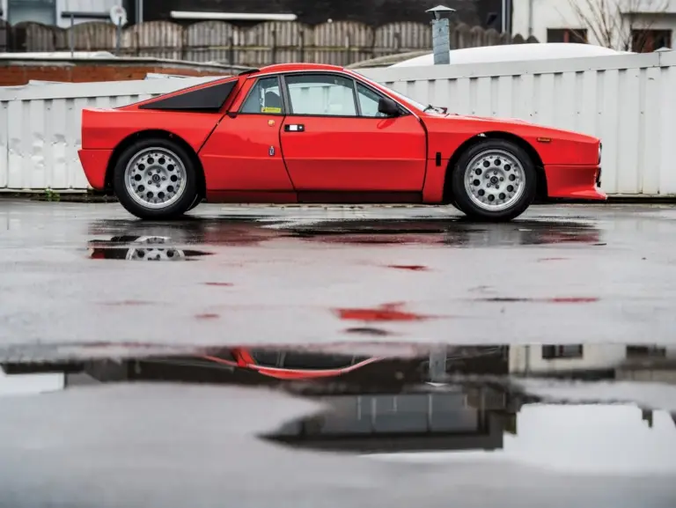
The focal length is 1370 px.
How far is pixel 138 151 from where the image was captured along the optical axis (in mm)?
11422

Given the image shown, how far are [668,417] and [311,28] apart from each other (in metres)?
26.8

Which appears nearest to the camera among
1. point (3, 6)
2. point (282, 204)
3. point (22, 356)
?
point (22, 356)

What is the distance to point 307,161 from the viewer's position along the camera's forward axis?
1134 centimetres

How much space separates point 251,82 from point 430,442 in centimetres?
817

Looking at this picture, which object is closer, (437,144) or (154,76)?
(437,144)

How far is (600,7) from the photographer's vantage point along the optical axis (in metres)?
31.5

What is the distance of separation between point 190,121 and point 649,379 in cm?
745

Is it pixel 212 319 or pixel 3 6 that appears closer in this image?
pixel 212 319

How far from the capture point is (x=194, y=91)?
11484mm

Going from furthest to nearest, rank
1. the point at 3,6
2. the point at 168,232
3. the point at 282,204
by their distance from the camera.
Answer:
the point at 3,6, the point at 282,204, the point at 168,232

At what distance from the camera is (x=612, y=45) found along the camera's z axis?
1256 inches

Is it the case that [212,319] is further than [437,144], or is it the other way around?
[437,144]

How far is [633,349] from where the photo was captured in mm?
5027

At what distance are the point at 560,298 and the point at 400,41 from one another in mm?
24288

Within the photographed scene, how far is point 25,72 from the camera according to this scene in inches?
939

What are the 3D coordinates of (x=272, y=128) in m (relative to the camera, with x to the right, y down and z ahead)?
(-0.55, -1.05, 11.36)

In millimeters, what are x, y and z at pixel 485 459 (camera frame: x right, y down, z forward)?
(374, 520, 3465)

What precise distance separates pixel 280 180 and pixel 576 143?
98.5 inches

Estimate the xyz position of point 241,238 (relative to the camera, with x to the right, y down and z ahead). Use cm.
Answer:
(-71, -12, 1002)

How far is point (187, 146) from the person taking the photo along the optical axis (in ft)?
37.5

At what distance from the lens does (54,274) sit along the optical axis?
747 centimetres

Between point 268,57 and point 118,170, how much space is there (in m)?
18.8
